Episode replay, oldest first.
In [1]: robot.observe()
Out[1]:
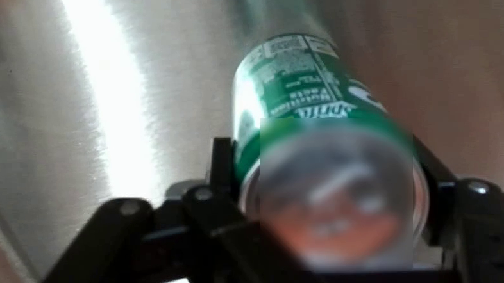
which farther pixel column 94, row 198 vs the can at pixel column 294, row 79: Pixel column 94, row 198.
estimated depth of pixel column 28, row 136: 24.1 cm.
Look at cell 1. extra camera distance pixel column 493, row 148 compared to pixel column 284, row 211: 9.6 cm.
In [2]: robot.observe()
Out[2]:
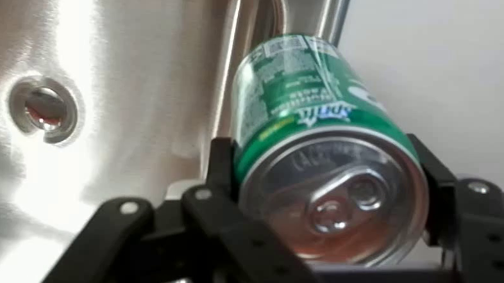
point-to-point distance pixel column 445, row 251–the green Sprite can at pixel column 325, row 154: 4.2 cm.
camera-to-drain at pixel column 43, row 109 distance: 41.5 cm.
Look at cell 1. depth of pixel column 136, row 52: 22.3 cm.
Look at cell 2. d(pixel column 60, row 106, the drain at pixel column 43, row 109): 1.8 cm.
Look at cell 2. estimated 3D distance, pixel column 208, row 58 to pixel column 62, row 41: 12.7 cm.
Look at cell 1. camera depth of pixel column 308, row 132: 13.3 cm.
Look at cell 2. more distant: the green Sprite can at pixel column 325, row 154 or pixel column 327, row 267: The green Sprite can at pixel column 325, row 154.
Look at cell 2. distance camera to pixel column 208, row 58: 37.8 cm.
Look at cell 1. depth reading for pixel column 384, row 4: 20.9 cm.
